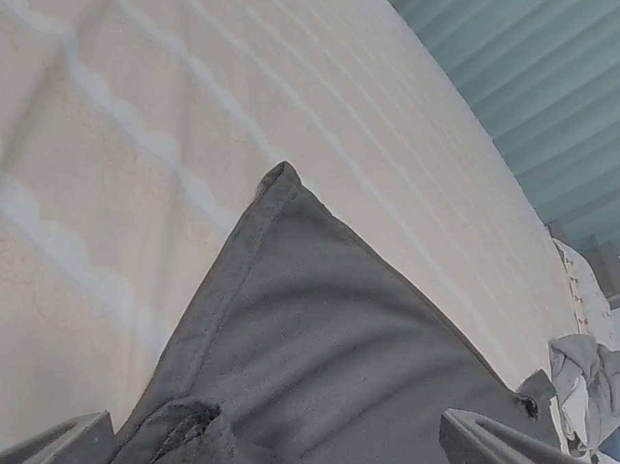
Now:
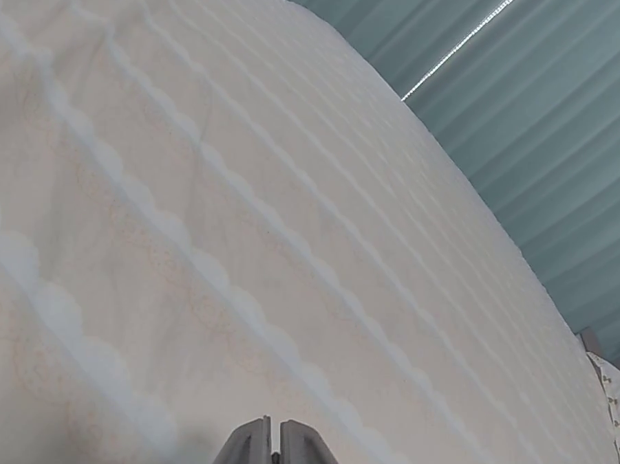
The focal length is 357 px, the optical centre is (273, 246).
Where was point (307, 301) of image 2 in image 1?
[322, 102]
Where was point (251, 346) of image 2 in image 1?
[294, 114]
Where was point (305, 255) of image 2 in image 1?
[317, 79]
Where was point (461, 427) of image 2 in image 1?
[429, 211]
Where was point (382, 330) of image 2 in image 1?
[370, 134]
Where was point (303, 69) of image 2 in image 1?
out of view
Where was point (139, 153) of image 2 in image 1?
[212, 6]
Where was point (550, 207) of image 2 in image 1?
[522, 105]
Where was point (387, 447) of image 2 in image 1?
[379, 195]
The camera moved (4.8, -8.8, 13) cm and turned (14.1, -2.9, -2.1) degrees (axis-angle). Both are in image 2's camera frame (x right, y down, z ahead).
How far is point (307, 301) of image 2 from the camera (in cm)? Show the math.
Same point in image 1: (322, 102)
Lens distortion: too large to triangulate
Depth by eye ≈ 22.4 cm
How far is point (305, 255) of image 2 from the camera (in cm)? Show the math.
Same point in image 1: (317, 79)
Lens distortion: too large to triangulate
Depth by eye ≈ 25.0 cm
